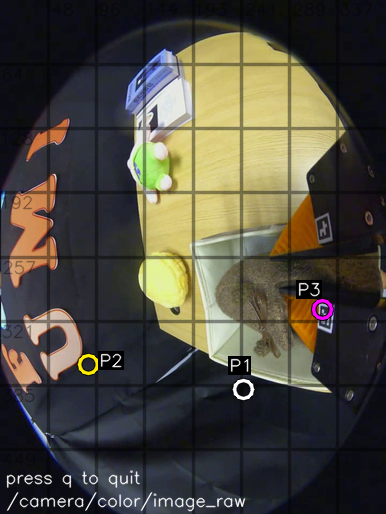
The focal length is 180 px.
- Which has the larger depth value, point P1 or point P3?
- Point P1 is further.
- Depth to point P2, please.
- It's roughly 0.511 meters from the lens.
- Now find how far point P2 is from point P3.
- roughly 0.852 meters
